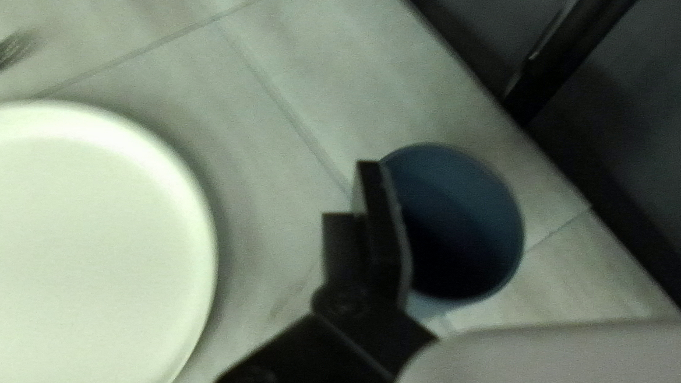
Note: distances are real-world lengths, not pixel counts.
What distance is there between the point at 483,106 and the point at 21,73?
37.5 cm

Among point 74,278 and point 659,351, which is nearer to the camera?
point 659,351

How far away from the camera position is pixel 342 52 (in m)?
0.54

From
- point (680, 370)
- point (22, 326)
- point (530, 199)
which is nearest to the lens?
point (680, 370)

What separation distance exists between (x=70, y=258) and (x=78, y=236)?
0.054 feet

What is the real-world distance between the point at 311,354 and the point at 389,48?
47.3 centimetres

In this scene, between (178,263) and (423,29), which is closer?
(178,263)

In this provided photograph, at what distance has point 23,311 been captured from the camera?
40.1 cm

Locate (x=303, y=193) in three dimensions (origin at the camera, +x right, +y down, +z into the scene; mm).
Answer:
(-28, 1, 473)

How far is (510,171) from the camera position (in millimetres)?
510

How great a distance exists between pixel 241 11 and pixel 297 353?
19.02 inches

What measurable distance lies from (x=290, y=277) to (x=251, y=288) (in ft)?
0.09

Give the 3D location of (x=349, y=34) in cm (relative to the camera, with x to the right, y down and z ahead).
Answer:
(0.8, -13.8, 55.1)

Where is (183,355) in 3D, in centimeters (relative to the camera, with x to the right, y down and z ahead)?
(-9.8, 10.2, 38.9)

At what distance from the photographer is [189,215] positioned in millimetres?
448

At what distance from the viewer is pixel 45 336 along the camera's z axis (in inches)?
15.60

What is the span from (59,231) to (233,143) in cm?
14.1

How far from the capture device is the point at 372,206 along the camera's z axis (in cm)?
12.7

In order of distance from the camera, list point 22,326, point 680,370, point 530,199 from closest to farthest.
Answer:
point 680,370
point 22,326
point 530,199

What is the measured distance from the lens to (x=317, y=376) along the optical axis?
10.1cm

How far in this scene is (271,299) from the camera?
0.43 m

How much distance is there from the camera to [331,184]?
0.48 m
